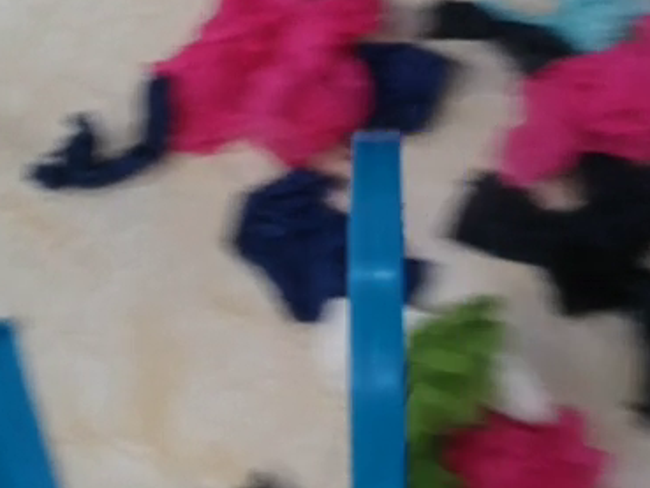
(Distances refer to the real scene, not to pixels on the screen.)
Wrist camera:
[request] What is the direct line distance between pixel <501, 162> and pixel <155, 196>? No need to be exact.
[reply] About 5 inches.
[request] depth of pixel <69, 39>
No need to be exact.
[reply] Estimated at 16 inches.
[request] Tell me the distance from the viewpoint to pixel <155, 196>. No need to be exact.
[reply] About 14 inches from the camera.
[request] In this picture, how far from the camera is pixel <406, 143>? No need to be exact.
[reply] That's 14 inches.
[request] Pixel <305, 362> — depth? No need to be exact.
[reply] It's 12 inches away.
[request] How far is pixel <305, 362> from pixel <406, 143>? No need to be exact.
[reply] I get 4 inches.
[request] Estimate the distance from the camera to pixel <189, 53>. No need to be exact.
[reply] It's about 14 inches away.
